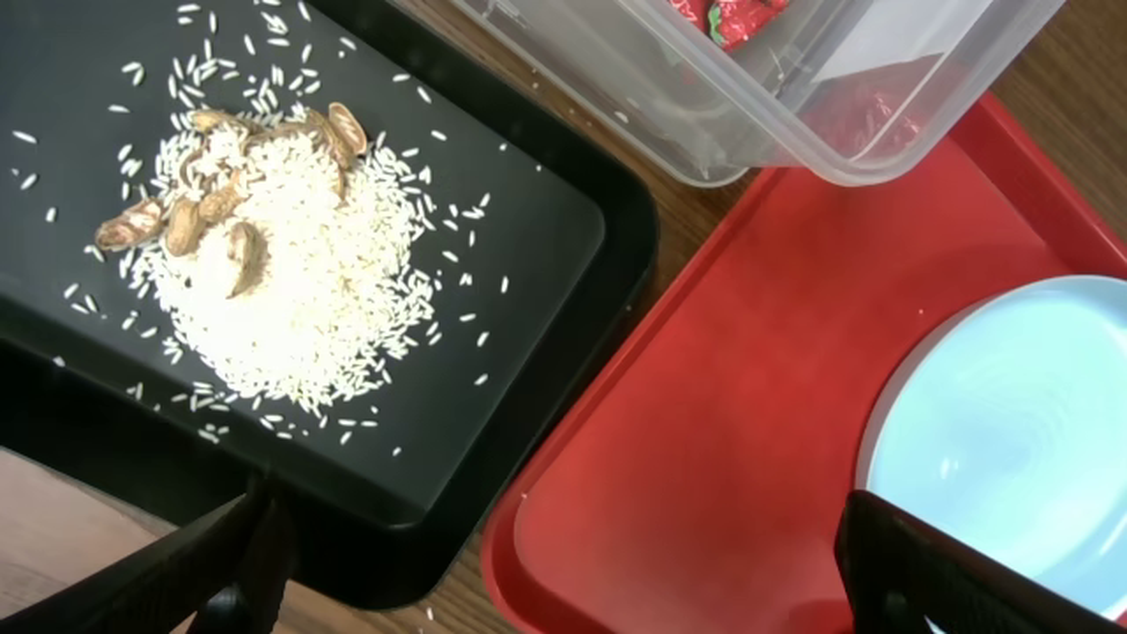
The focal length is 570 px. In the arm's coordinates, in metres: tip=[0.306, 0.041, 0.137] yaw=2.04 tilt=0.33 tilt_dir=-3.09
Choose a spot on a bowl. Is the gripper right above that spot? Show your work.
Bowl: at (995, 432)
Where the gripper would land: (513, 345)
Error right in the picture: about 0.236 m
Error up in the picture: about -0.048 m
Picture right, in the arm's axes = (cos(yaw), sin(yaw)) = (cos(2.04), sin(2.04)) = (-0.452, 0.892)
Picture up, in the arm's axes = (-sin(yaw), cos(yaw)) = (-0.892, -0.452)
Move = error right * picture right + error up * picture up = 0.236 * (-0.452, 0.892) + (-0.048) * (-0.892, -0.452) = (-0.064, 0.232) m
Goal = tip + move = (0.306, 0.041) + (-0.064, 0.232) = (0.242, 0.273) m
Distance to move = sqrt((-0.064)^2 + 0.232^2) = 0.241 m
Lined up (within 0.02 m)? 0.241 >= 0.02, so no
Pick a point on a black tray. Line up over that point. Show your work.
Black tray: at (390, 511)
Where the gripper would land: (513, 345)
Error right in the picture: about -0.054 m
Error up in the picture: about -0.073 m
Picture right, in the arm's axes = (cos(yaw), sin(yaw)) = (cos(2.04), sin(2.04)) = (-0.452, 0.892)
Picture up, in the arm's axes = (-sin(yaw), cos(yaw)) = (-0.892, -0.452)
Move = error right * picture right + error up * picture up = -0.054 * (-0.452, 0.892) + (-0.073) * (-0.892, -0.452) = (0.090, -0.015) m
Goal = tip + move = (0.306, 0.041) + (0.090, -0.015) = (0.396, 0.026) m
Distance to move = sqrt(0.090^2 + (-0.015)^2) = 0.091 m
Lined up before moving (within 0.02 m)? 0.091 >= 0.02, so no
